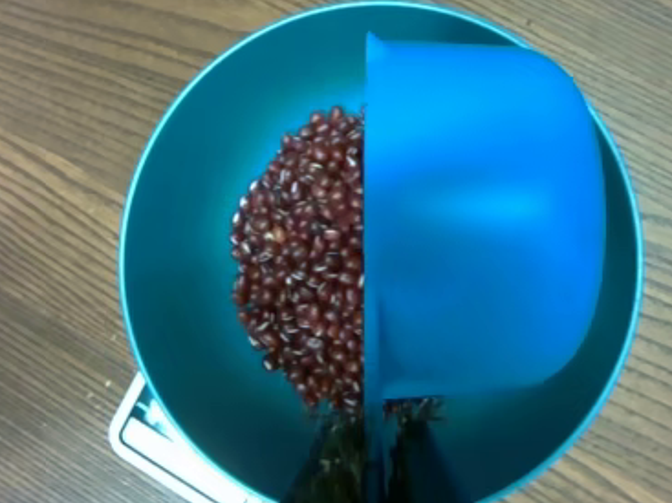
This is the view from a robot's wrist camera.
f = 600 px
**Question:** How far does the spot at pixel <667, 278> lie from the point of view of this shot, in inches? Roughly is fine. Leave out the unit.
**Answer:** 11

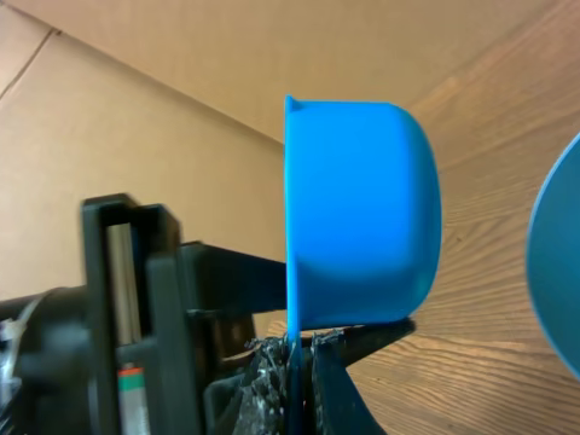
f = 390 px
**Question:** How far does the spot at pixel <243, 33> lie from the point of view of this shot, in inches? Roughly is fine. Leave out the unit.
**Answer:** 23

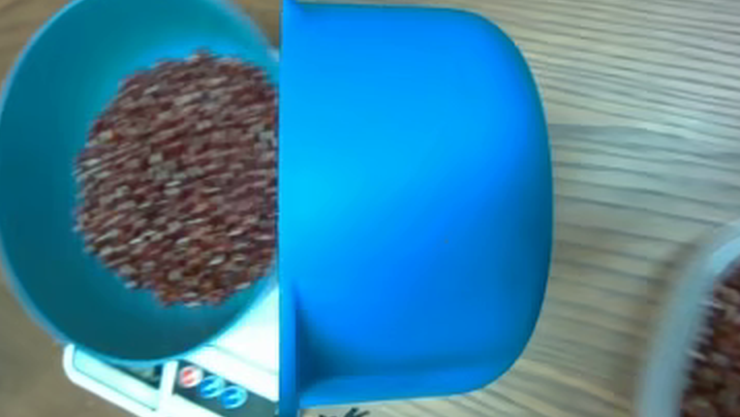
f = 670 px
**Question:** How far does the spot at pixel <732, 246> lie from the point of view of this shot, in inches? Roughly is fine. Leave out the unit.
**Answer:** 9

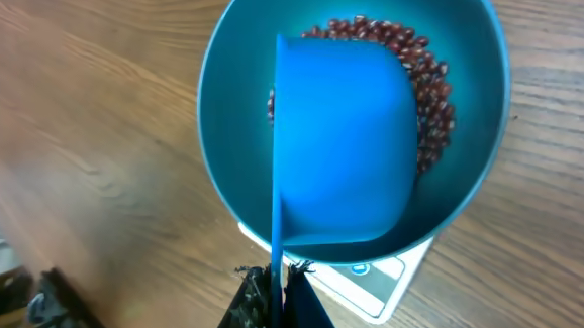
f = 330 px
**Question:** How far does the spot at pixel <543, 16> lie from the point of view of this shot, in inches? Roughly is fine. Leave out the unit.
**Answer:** 8

